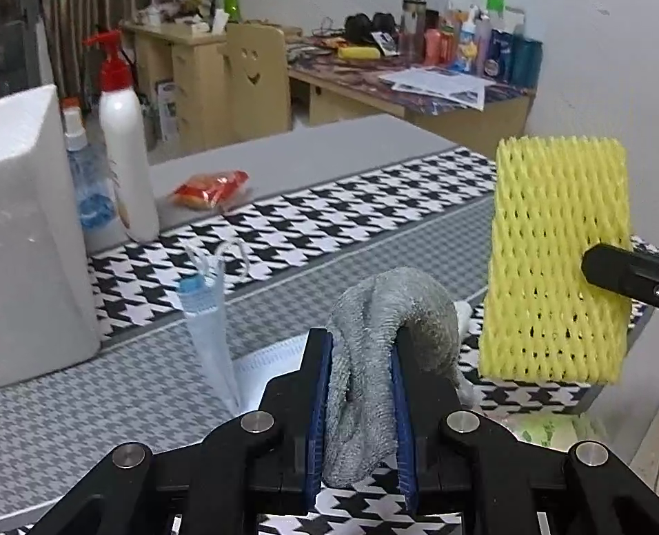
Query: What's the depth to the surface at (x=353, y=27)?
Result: Approximately 126.0 cm.
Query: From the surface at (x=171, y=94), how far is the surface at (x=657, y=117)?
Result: Approximately 245.0 cm.
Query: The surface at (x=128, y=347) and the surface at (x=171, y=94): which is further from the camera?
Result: The surface at (x=171, y=94).
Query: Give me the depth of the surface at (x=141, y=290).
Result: Approximately 33.3 cm.
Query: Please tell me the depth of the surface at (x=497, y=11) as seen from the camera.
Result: Approximately 102.3 cm.
